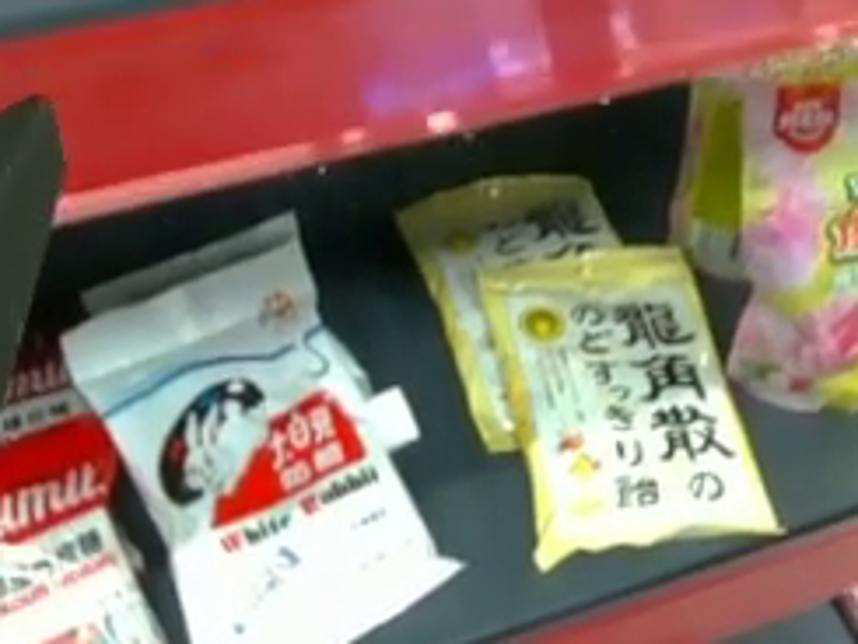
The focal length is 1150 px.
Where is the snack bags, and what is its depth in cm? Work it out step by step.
Pixel: (621, 386)
Opposite edges: (515, 417), (724, 373)
Size in the image = sqrt((724 - 515)**2 + (417 - 373)**2) = 214 px
Actual size ~ 12.6 cm
Distance = focal length * actual size / size in the image = 1150 * 12.6 / 214 = 67.7 cm
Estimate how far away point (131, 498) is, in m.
0.609
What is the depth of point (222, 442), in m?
0.598
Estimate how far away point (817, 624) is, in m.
0.986
